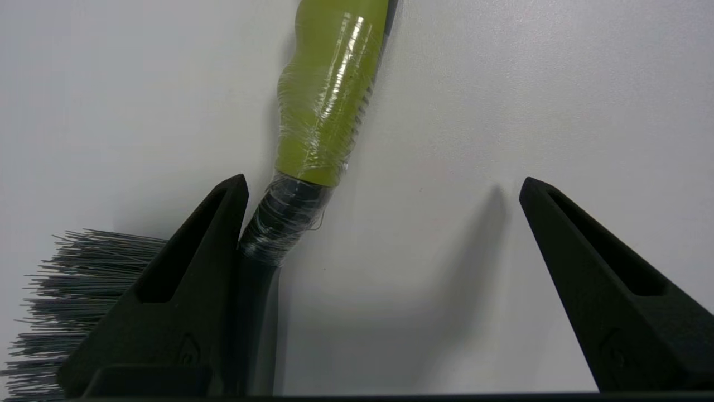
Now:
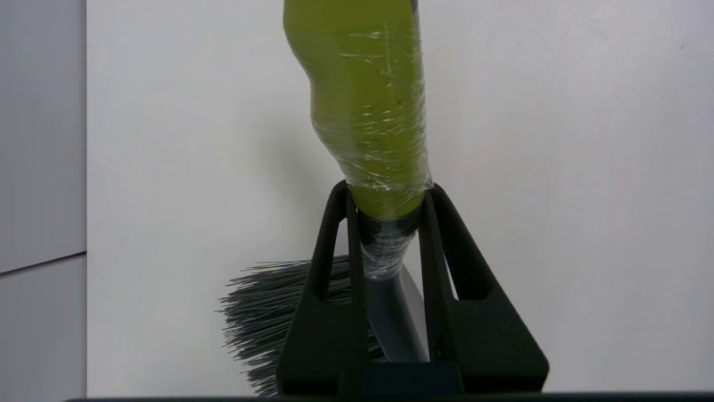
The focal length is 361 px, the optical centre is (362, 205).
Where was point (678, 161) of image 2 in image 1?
out of view
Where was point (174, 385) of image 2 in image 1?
out of view
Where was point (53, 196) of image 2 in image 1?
out of view
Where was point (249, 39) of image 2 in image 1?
out of view
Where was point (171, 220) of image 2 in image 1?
out of view
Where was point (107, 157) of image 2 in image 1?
out of view
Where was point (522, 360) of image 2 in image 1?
on the gripper
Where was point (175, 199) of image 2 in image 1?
out of view
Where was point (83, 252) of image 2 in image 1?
out of view
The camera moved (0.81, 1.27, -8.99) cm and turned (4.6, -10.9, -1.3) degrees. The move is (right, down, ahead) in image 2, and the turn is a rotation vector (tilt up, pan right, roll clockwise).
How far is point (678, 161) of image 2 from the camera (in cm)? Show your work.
Same point in image 1: out of view, so can't triangulate
Depth ≈ 19.1 cm
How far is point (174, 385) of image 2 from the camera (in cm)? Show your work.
Same point in image 1: out of view, so can't triangulate
Depth ≈ 29.8 cm
